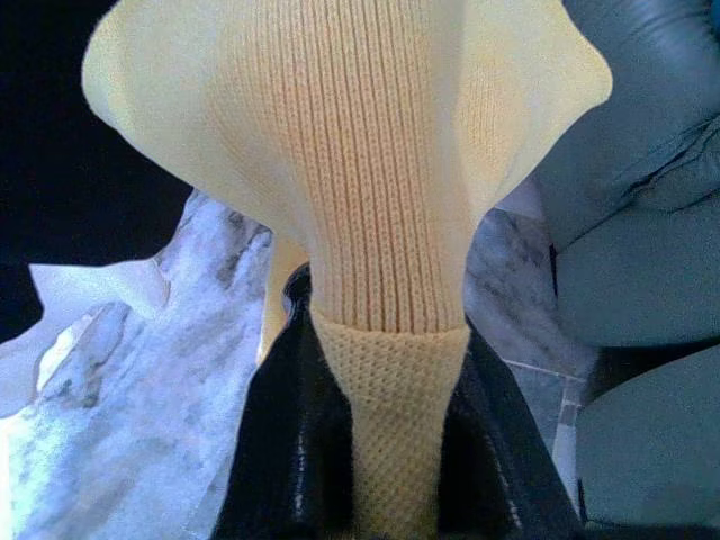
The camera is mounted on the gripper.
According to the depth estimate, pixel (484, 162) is 8.0 centimetres from the camera.
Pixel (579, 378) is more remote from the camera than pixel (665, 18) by 27.9 centimetres.
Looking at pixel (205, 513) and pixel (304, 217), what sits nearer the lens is pixel (304, 217).
